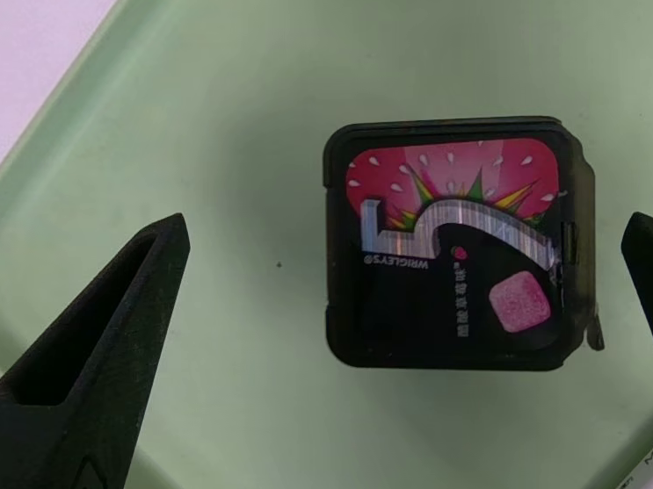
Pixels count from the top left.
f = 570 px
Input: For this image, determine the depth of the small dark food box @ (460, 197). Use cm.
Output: about 9.3 centimeters
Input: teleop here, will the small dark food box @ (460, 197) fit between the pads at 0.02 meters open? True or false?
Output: false
